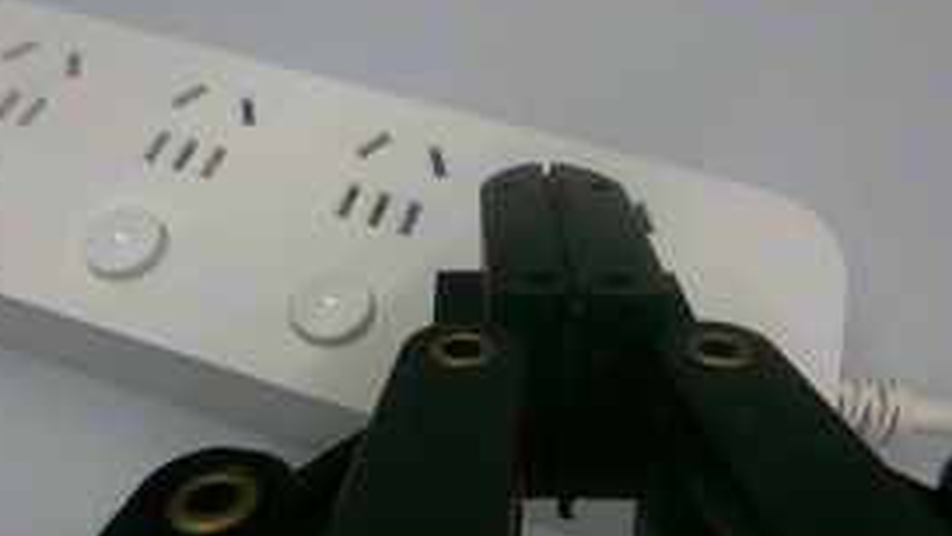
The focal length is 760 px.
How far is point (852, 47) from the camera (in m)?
0.21
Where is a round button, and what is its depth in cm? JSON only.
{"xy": [330, 310], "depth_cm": 13.5}
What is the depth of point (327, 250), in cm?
14.3
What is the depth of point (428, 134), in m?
0.16
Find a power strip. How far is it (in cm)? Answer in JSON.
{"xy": [180, 211], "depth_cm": 14.7}
